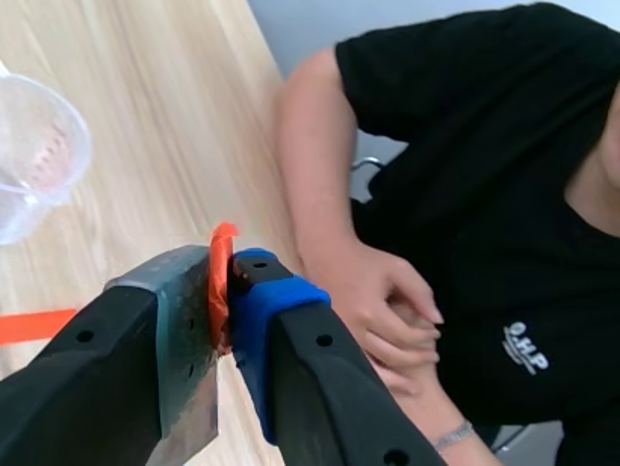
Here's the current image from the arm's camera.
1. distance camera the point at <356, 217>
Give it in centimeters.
Maybe 74.4 centimeters.
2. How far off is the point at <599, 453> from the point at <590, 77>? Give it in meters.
About 0.353 meters.
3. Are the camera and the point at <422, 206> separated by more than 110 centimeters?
no
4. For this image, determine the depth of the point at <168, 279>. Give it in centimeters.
It's about 10.6 centimeters away.
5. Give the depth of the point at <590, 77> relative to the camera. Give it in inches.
Approximately 22.7 inches.
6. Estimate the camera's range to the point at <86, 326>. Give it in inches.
Its depth is about 3.5 inches.
